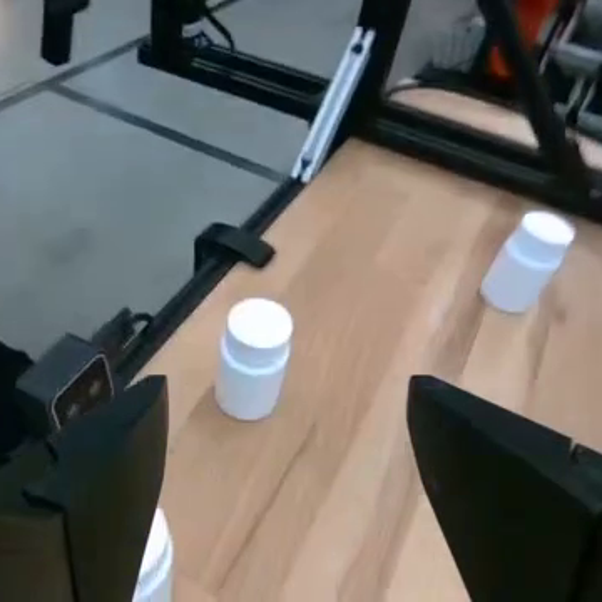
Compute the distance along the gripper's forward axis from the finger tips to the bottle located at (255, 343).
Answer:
~0.161 meters
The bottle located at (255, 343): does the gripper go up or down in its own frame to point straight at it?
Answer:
down
